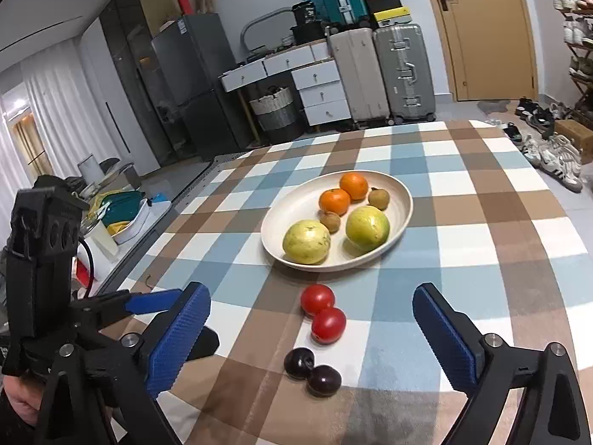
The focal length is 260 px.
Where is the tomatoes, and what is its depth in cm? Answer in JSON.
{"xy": [317, 299], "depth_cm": 22.8}
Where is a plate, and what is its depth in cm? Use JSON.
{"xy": [287, 214], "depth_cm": 38.5}
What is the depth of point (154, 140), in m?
2.673
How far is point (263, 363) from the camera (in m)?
0.211
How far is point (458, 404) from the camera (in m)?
0.132
